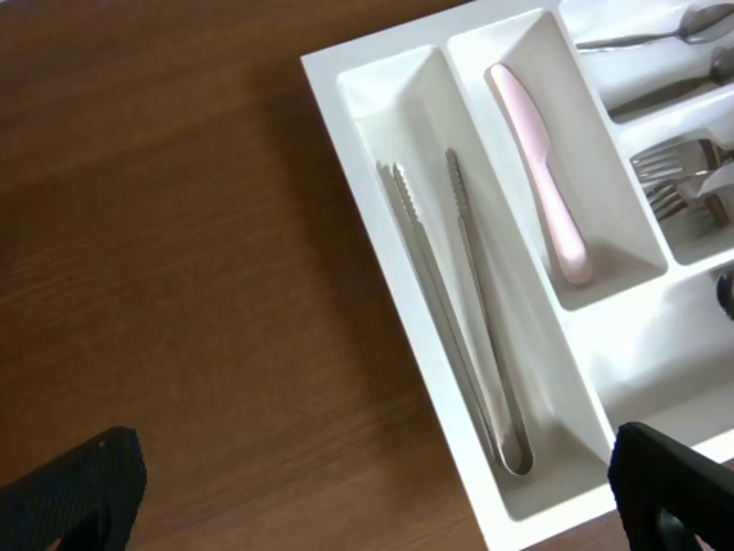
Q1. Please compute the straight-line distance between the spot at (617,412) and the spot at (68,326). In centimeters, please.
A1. 39.0 cm

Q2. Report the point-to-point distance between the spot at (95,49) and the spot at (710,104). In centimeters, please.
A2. 45.4 cm

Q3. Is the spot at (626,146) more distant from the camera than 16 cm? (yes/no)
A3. yes

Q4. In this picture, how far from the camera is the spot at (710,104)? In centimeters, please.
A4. 33.9 cm

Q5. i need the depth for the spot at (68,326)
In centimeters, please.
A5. 35.2 cm

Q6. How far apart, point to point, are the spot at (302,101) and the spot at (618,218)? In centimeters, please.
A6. 24.4 cm

